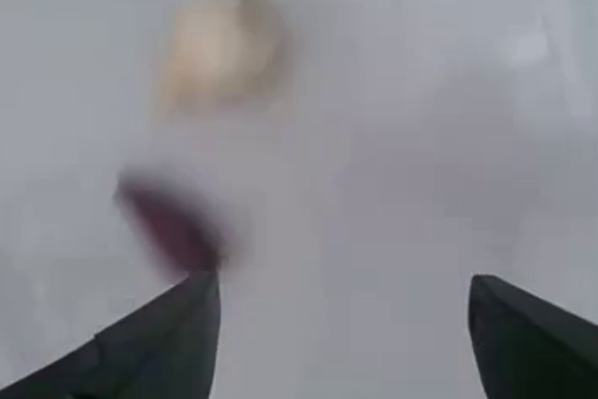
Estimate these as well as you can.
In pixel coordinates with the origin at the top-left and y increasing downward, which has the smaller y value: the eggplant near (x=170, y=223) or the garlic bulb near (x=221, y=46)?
the garlic bulb

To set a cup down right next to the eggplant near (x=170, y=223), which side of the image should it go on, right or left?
left

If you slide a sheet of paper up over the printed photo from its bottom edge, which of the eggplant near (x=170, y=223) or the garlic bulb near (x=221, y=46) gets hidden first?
the eggplant

